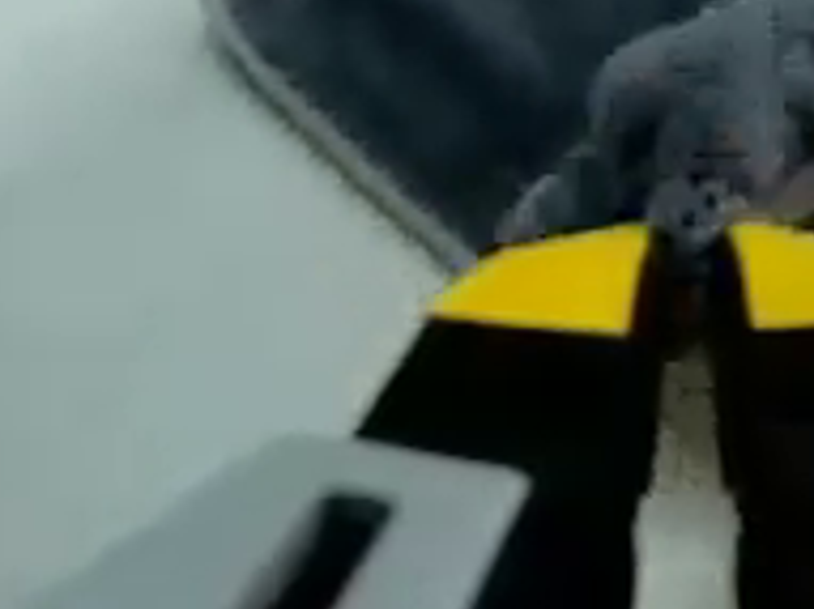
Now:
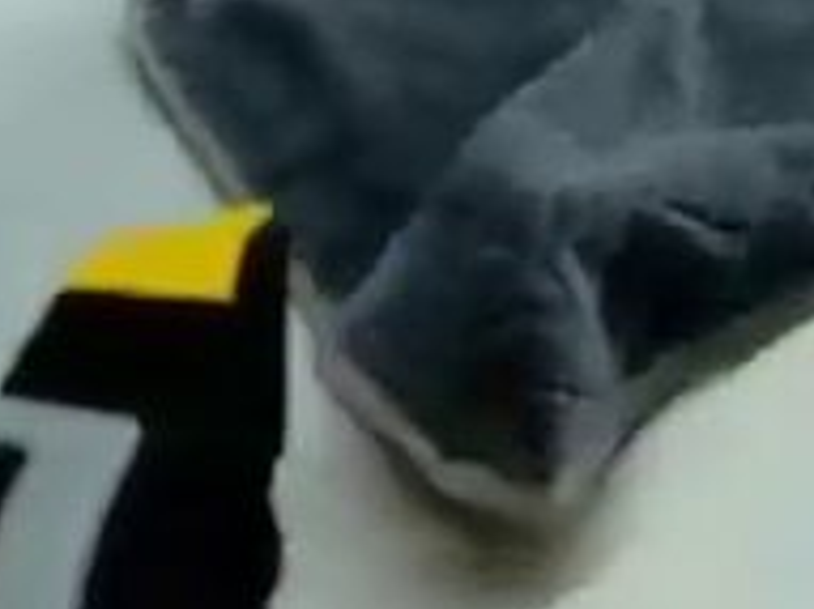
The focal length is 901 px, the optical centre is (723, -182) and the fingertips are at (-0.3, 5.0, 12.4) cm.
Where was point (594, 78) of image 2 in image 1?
out of view
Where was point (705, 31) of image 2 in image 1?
out of view
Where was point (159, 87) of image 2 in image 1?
[264, 82]
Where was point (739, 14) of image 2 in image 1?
out of view
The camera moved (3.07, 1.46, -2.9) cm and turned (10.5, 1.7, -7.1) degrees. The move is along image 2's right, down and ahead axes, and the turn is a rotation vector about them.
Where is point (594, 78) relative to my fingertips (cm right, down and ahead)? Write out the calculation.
In image 1: out of view, so can't triangulate
Estimated depth ~ 25.5 cm
Right of the camera ~ -3.8 cm
Down from the camera ~ 7.6 cm
Offset = (right, down, depth) - fingertips = (-3.8, 7.6, 25.5) - (-0.3, 5.0, 12.4) = (-3.5, 2.6, 13.1) cm
Is that point where the fingertips would close? no
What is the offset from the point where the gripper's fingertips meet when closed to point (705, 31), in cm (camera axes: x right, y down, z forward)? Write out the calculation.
In image 1: out of view, so can't triangulate
Estimated depth ~ 29.2 cm
Right of the camera = (x - centre x) * depth / focal length = (705 - 723) * 29.2 / 901 = -0.6 cm
Down from the camera = (y - centre y) * depth / focal length = (31 - (-182)) * 29.2 / 901 = 6.9 cm
Offset = (right, down, depth) - fingertips = (-0.6, 6.9, 29.2) - (-0.3, 5.0, 12.4) = (-0.3, 1.9, 16.8) cm
Is that point where the fingertips would close? no
